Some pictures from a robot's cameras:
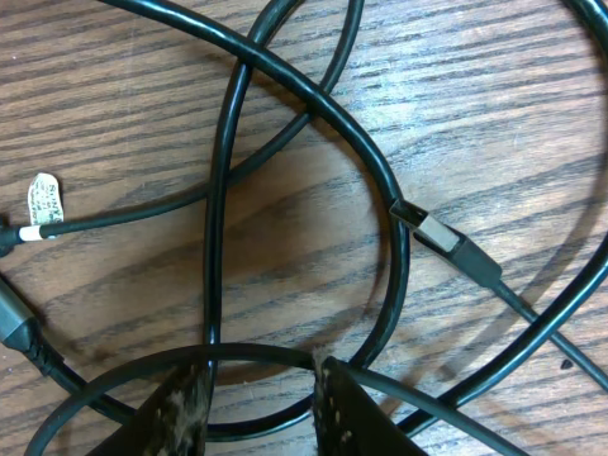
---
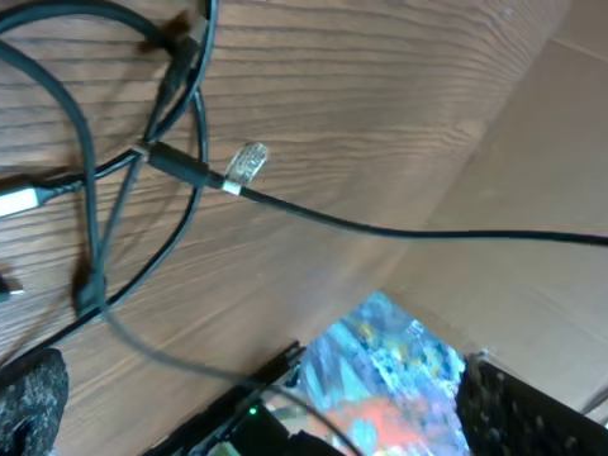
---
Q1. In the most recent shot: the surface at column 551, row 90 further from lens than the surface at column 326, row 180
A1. Yes

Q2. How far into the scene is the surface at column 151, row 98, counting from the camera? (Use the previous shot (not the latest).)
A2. 11.0 cm

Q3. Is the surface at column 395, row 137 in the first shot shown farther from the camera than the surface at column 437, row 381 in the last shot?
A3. No

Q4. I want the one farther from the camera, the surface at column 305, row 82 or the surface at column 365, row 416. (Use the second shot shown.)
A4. The surface at column 365, row 416

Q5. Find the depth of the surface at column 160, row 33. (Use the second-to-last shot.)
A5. 10.7 cm

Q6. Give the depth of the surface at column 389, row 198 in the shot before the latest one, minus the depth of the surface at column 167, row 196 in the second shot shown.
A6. -9.8 cm

